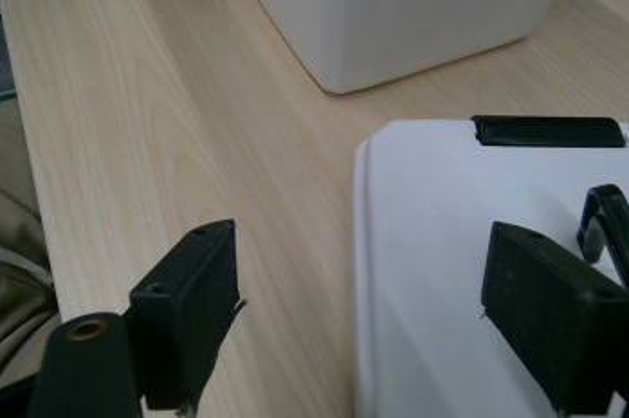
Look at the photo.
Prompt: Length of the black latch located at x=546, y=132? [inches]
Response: 2.7

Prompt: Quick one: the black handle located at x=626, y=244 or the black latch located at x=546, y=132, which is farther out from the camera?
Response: black latch

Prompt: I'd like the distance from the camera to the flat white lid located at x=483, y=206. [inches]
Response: 6.4

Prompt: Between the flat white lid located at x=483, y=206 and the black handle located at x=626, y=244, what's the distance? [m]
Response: 0.056

